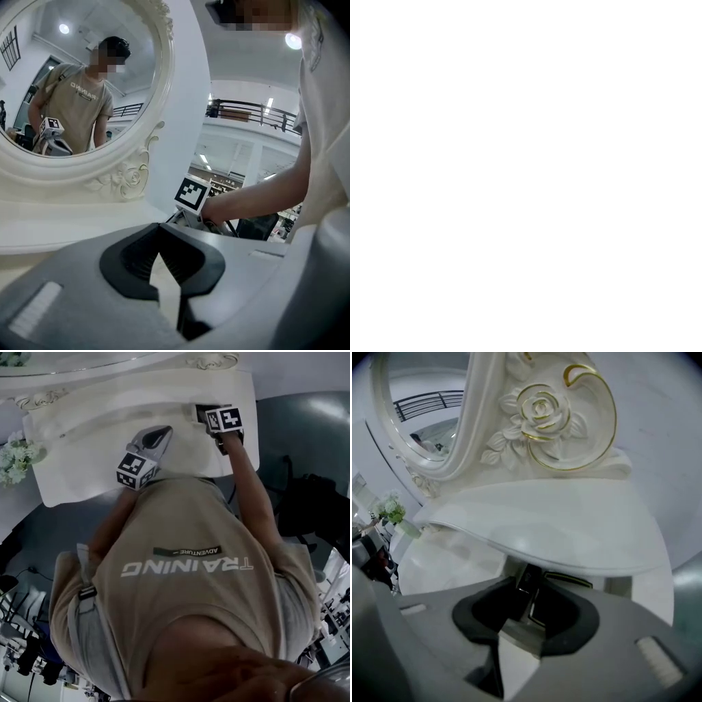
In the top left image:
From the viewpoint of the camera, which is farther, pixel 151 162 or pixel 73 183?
pixel 151 162

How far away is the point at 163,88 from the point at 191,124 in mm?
409

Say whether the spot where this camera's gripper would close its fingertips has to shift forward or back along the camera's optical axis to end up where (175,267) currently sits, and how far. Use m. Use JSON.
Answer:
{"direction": "back", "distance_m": 0.030}

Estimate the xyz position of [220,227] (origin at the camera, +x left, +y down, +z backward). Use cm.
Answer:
(-9.7, 11.0, -19.9)

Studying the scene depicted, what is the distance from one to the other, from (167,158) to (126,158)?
0.262 meters

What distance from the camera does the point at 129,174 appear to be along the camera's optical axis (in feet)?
0.974

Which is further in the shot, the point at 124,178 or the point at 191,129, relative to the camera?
the point at 191,129

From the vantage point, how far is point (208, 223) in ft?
0.655

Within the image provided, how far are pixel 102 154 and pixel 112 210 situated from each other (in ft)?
0.507

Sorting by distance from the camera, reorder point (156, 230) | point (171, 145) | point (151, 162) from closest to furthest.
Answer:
point (156, 230), point (151, 162), point (171, 145)

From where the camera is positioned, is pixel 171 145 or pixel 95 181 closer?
pixel 95 181

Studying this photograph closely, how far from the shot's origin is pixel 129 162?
0.299 metres

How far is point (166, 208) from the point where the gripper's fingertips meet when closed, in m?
0.675

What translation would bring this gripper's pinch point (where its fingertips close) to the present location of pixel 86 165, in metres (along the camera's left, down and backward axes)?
(0.179, -0.072, -0.062)

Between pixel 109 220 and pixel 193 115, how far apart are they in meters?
0.772

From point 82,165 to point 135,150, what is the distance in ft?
0.511

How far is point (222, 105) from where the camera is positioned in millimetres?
3037

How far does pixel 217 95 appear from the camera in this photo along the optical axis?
10.993 ft

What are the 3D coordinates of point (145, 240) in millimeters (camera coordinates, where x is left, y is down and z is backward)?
(24, 57, -78)

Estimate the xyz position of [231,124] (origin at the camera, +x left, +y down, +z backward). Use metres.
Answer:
(-1.608, -1.361, -2.563)

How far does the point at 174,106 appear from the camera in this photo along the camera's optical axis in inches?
16.79

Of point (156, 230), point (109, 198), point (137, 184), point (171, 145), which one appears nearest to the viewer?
point (156, 230)

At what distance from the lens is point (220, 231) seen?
196mm

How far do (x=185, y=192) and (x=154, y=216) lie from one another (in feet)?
0.578

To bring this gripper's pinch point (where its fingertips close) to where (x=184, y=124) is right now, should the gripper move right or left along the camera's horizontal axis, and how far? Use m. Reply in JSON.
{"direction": "right", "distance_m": 0.075}

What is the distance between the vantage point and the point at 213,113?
309.7 centimetres

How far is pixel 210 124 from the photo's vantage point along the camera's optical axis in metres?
2.818
